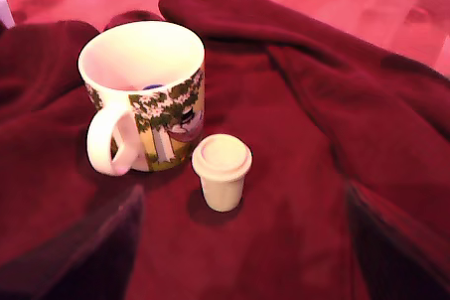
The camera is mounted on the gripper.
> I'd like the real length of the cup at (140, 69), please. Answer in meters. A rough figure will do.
0.11 m
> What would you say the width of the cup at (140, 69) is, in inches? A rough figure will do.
3 in
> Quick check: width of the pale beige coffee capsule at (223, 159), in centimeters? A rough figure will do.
3 cm
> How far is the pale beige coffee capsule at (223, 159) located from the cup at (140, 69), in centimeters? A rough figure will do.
11 cm
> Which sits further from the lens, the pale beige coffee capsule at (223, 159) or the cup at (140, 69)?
The cup
